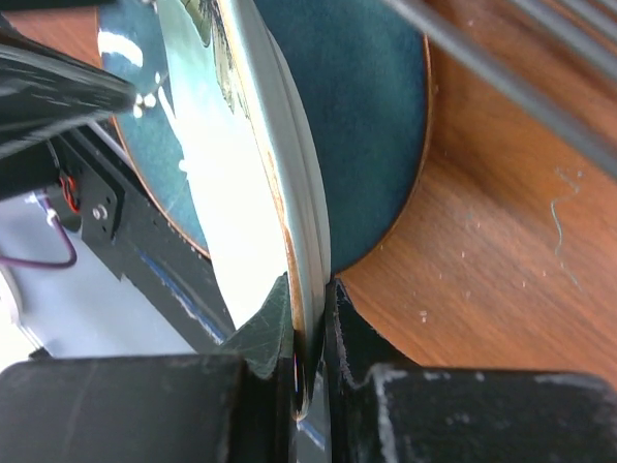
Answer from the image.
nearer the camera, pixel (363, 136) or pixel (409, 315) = pixel (363, 136)
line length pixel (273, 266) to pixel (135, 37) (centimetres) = 16.1
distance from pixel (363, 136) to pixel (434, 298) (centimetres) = 9.7
